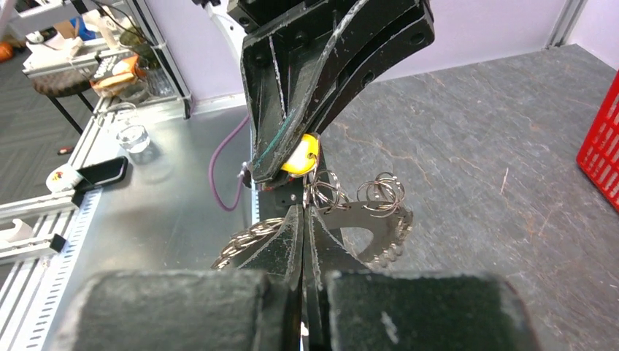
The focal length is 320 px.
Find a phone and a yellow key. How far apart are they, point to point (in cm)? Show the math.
Phone: at (104, 173), depth ≈ 71.3 cm
Yellow key: at (299, 164), depth ≈ 16.3 cm
Difference across the image ≈ 46.2 cm
Depth difference = 71.3 - 16.3 = 55.0 cm
Straight-line distance = √(difference across the image² + depth difference²) = √(46.2² + 55.0²) = 71.8 cm
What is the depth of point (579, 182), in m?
0.548
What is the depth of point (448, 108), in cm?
71.6
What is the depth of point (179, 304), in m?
0.032
